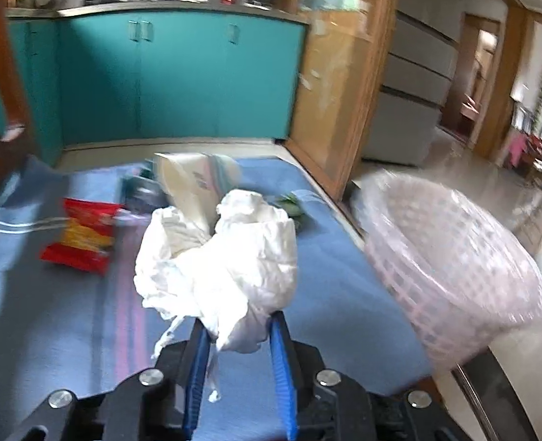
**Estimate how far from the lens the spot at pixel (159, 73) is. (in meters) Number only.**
1.30

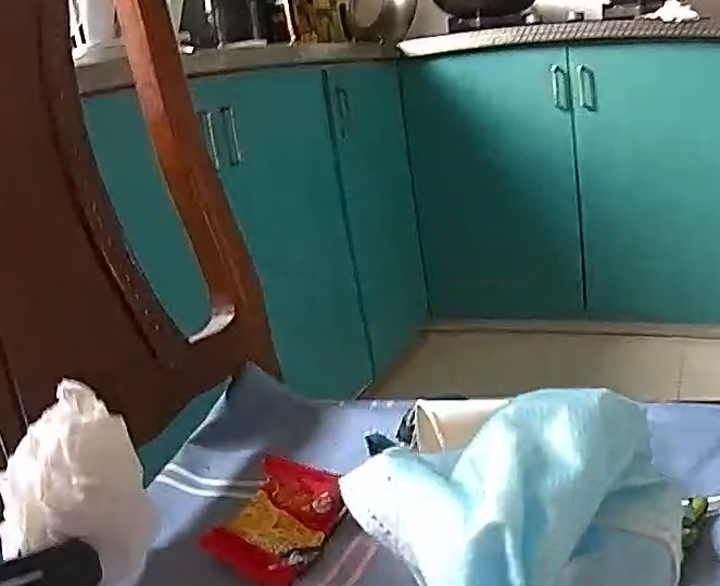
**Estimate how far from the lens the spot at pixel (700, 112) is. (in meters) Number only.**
1.34

